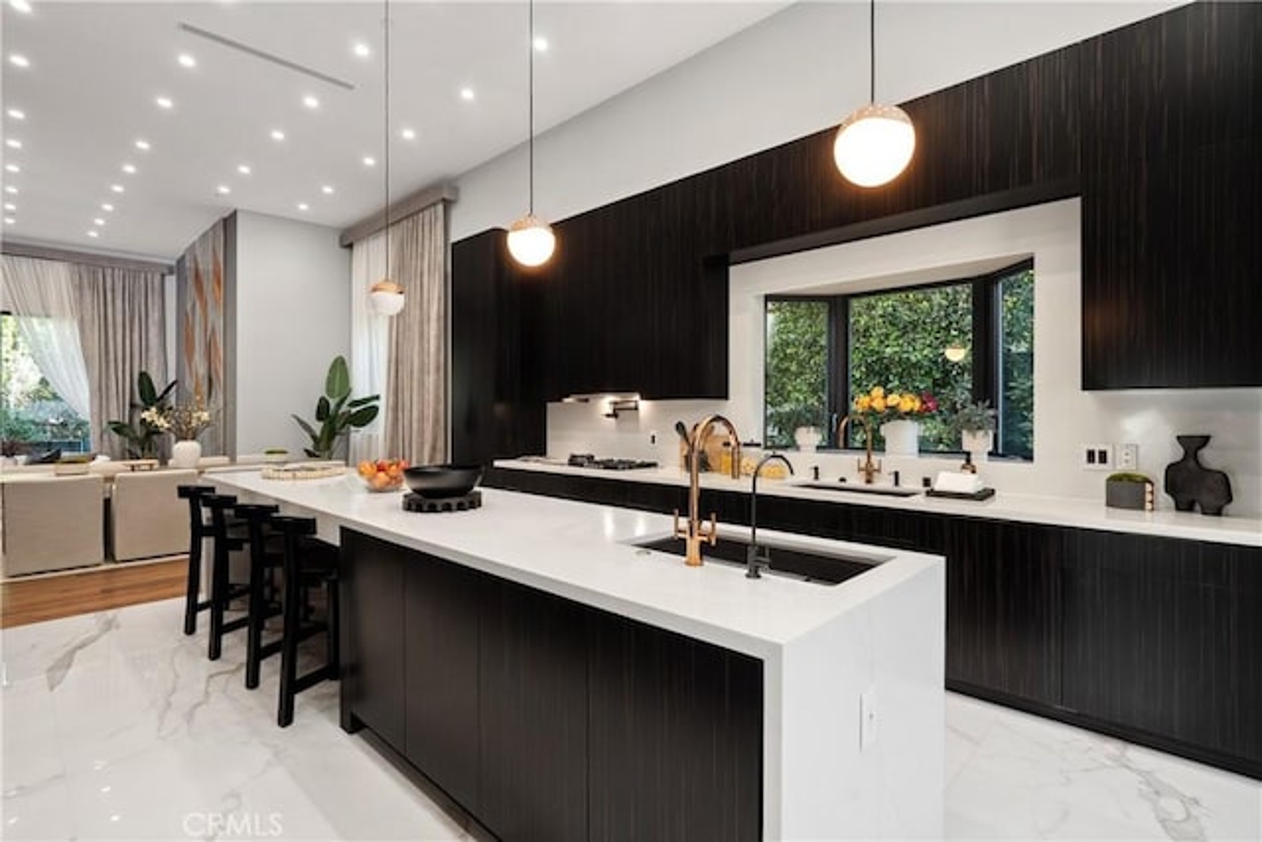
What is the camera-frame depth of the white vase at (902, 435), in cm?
351.8
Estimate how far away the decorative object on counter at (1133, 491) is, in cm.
258.5
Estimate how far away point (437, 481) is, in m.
2.64
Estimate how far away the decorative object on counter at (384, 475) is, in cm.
321.7
